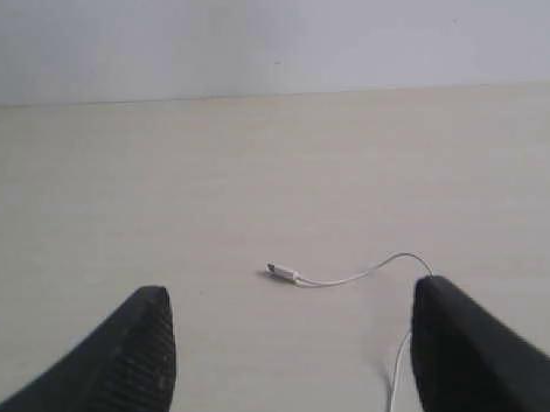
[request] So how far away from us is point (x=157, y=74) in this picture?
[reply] 74.0 cm.
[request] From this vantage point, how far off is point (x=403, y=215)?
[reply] 48.7 cm.
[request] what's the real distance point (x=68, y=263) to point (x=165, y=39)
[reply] 35.1 cm.
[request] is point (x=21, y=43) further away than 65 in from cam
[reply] No.
